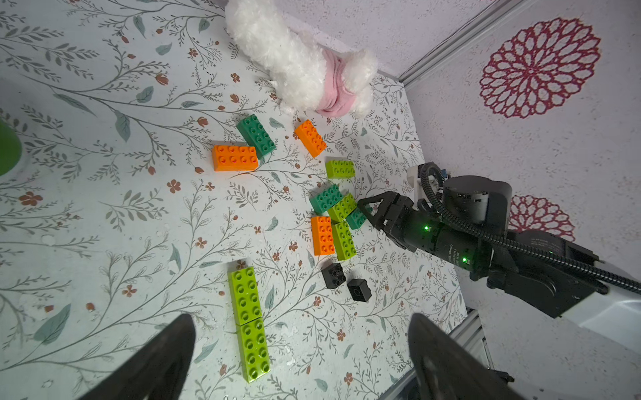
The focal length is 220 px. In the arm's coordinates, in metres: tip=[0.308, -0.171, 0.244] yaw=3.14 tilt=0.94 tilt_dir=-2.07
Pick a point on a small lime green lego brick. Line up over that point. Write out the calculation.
Small lime green lego brick: pixel (243, 285)
Spot straight below the gripper: (201, 292)
Error right in the picture ≈ 0.049 m
Error up in the picture ≈ 0.008 m
Picture right, in the arm's axes = (cos(yaw), sin(yaw)) = (cos(3.14), sin(3.14)) = (-1.000, 0.002)
Picture up, in the arm's axes = (-sin(yaw), cos(yaw)) = (-0.002, -1.000)
Move = error right · picture right + error up · picture up = 0.049 · (-1.000, 0.002) + 0.008 · (-0.002, -1.000) = (-0.049, -0.008) m
Target = tip + move = (0.308, -0.171) + (-0.049, -0.008) = (0.259, -0.179) m
Length of the move = √((-0.049)² + (-0.008)²) = 0.050 m
Already lined up (within 0.02 m)? 0.050 ≥ 0.02, so no
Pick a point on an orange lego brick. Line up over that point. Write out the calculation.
Orange lego brick: pixel (232, 157)
Spot straight below the gripper: (201, 292)
Error right in the picture ≈ 0.016 m
Error up in the picture ≈ 0.176 m
Picture right, in the arm's axes = (cos(yaw), sin(yaw)) = (cos(3.14), sin(3.14)) = (-1.000, 0.002)
Picture up, in the arm's axes = (-sin(yaw), cos(yaw)) = (-0.002, -1.000)
Move = error right · picture right + error up · picture up = 0.016 · (-1.000, 0.002) + 0.176 · (-0.002, -1.000) = (-0.016, -0.176) m
Target = tip + move = (0.308, -0.171) + (-0.016, -0.176) = (0.292, -0.347) m
Length of the move = √((-0.016)² + (-0.176)²) = 0.177 m
Already lined up (within 0.02 m)? 0.177 ≥ 0.02, so no
